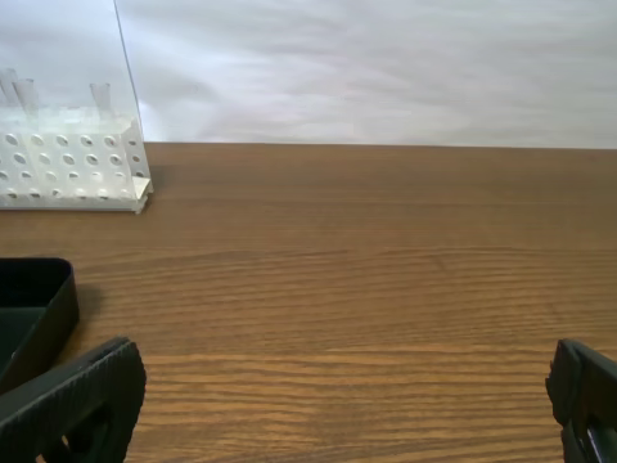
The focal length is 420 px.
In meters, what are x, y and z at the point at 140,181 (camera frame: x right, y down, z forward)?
(-0.171, -0.051, 0.449)

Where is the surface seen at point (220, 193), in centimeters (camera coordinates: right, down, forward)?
(-10.0, -4.4, 49.7)

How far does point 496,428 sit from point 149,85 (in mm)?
559

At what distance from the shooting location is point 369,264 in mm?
389

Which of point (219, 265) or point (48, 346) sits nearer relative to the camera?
point (48, 346)

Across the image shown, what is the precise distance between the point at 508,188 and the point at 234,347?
39.9 cm

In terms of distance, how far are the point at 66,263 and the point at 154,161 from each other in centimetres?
27.2

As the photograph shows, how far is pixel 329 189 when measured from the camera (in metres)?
0.509

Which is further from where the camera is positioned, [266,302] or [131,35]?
[131,35]

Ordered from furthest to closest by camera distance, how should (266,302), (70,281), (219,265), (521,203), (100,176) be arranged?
(521,203)
(100,176)
(219,265)
(266,302)
(70,281)

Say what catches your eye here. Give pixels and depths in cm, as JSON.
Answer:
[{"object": "test tubes", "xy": [25, 94], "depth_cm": 47.0}]

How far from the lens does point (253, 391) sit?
27.9 centimetres

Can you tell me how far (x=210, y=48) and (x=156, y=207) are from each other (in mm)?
227

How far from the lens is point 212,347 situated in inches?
12.21

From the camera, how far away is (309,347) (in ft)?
1.013

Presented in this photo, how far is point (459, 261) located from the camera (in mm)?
393

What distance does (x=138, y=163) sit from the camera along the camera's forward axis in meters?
0.437

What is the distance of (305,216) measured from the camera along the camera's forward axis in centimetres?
45.9
